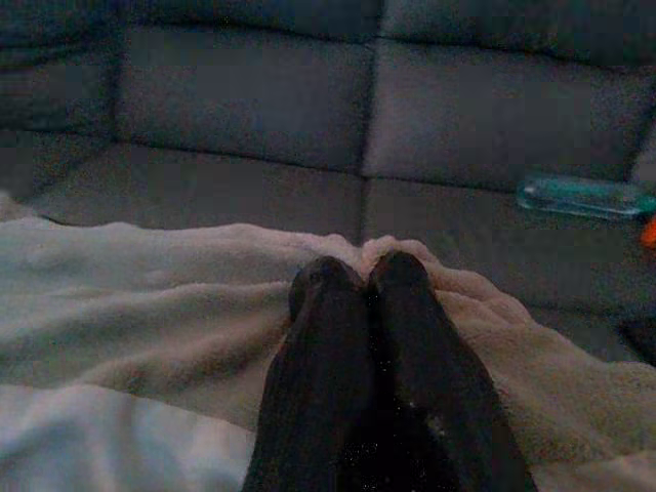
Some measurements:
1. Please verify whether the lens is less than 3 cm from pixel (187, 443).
No
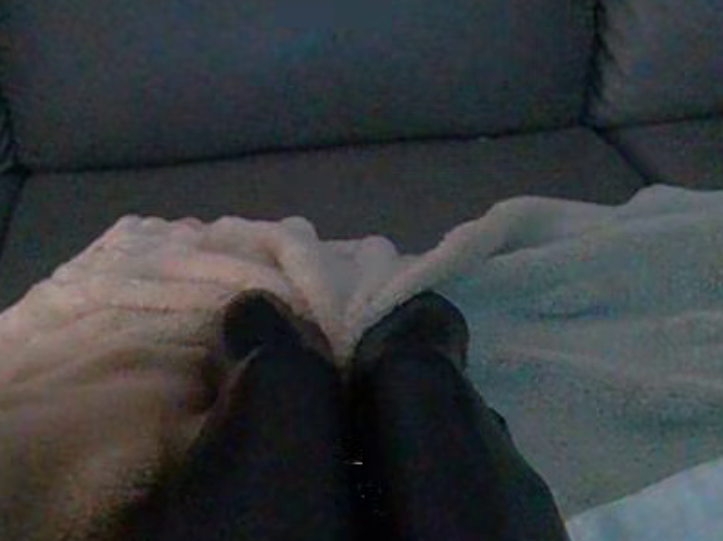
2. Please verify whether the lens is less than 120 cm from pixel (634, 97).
Yes
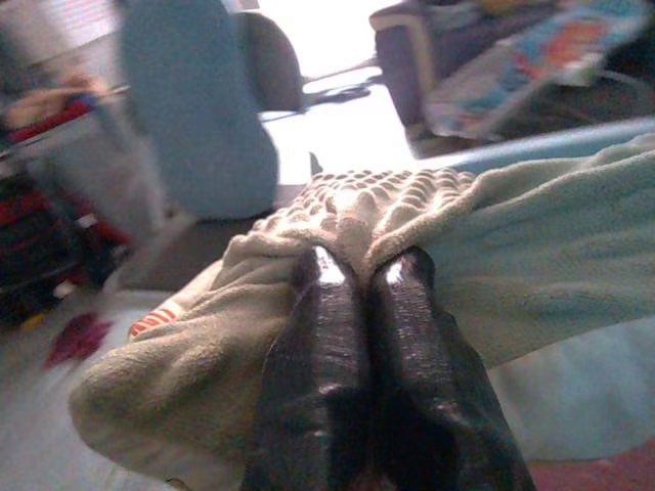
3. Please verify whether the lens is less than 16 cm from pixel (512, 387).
Yes
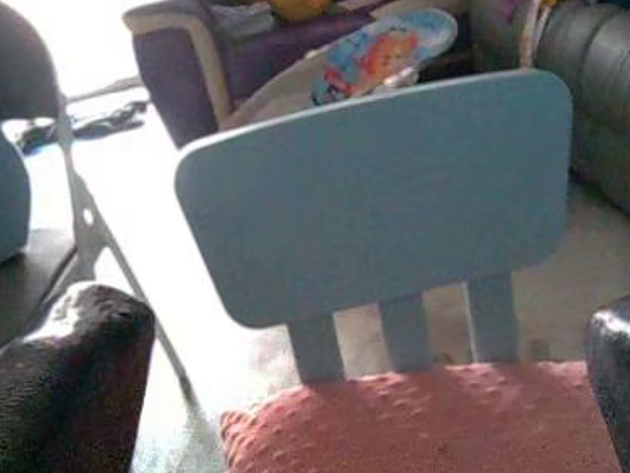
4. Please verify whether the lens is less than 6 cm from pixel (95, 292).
No
